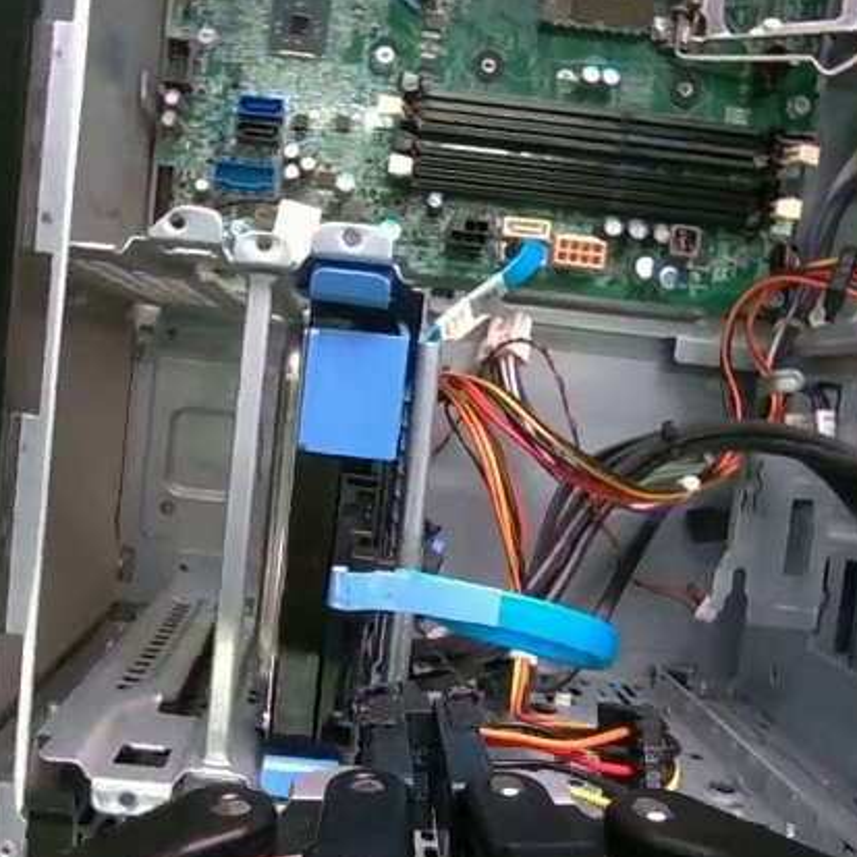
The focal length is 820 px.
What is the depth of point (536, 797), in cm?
10.9
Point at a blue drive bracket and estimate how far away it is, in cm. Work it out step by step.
Pixel: (542, 629)
Edges: (331, 578), (618, 648)
Size in pixels = √((618 - 331)² + (648 - 578)²) = 295 px
Actual size ≈ 6.4 cm
Depth = focal length · actual size / size in pixels = 820 · 6.4 / 295 = 17.8 cm
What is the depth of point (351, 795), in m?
0.109
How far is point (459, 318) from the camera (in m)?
0.262
